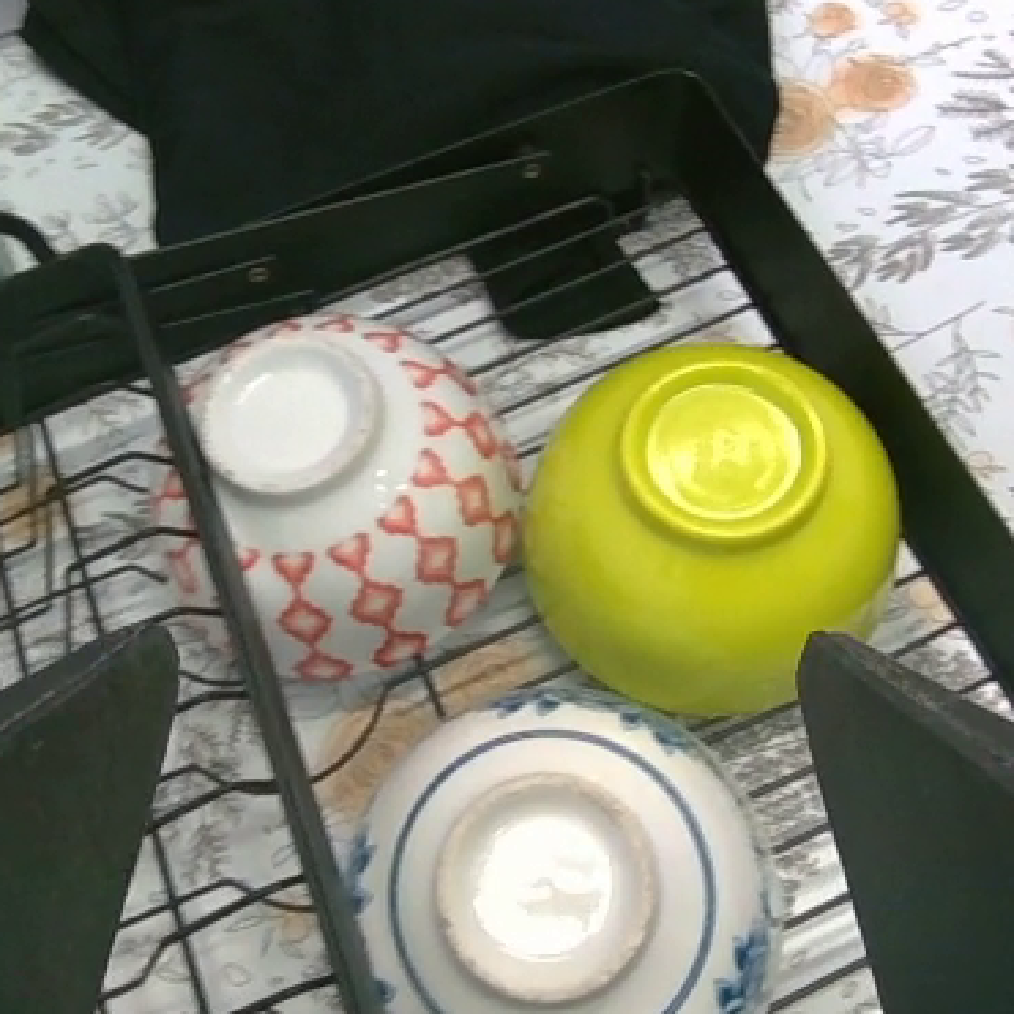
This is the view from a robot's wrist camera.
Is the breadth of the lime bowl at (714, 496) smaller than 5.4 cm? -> No.
